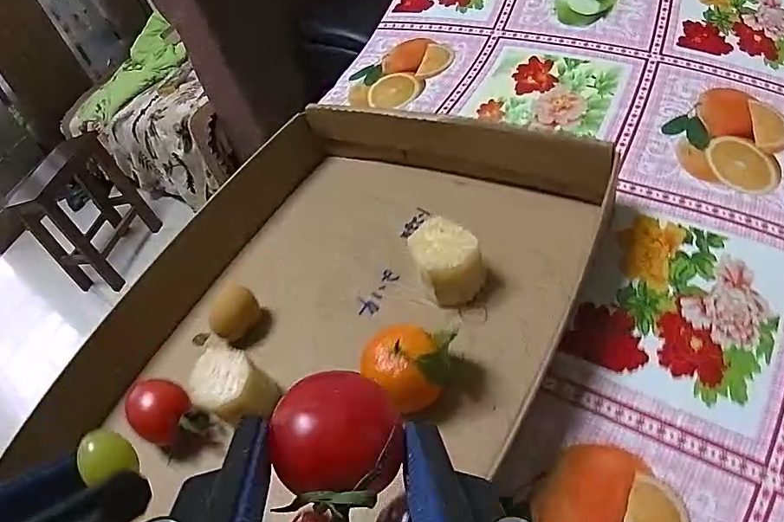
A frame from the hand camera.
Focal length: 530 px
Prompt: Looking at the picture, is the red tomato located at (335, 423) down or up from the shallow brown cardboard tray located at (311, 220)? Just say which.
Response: down

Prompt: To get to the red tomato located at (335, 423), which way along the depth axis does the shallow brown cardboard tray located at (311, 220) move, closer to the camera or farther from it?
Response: closer

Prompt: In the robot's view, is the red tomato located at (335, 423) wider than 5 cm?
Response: no

